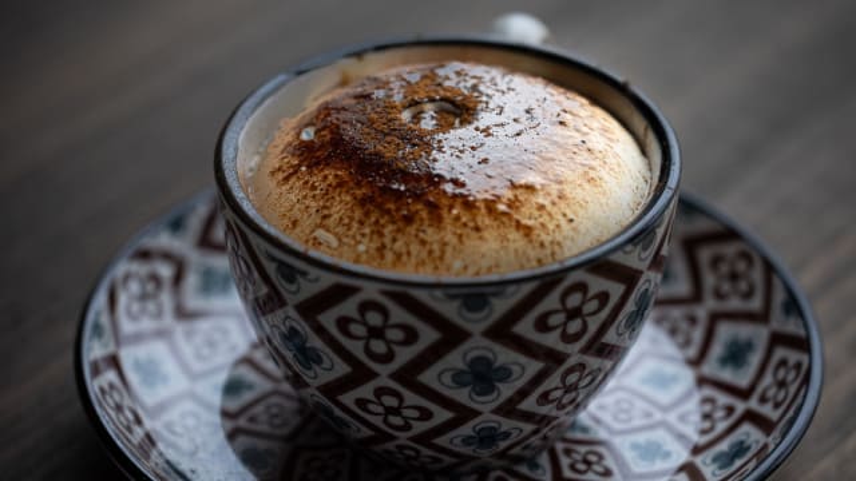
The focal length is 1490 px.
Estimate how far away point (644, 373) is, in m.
0.345
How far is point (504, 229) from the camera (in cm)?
28.2
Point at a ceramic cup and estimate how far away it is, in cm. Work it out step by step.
Pixel: (444, 328)
Edges: (232, 263), (645, 315)
Apparent span = √((645 - 232)² + (315 - 263)²) = 416 px
Actual span ≈ 8.0 cm
Depth = focal length × actual span / apparent span = 1490 × 8.0 / 416 = 28.7 cm
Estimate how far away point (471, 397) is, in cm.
28.7
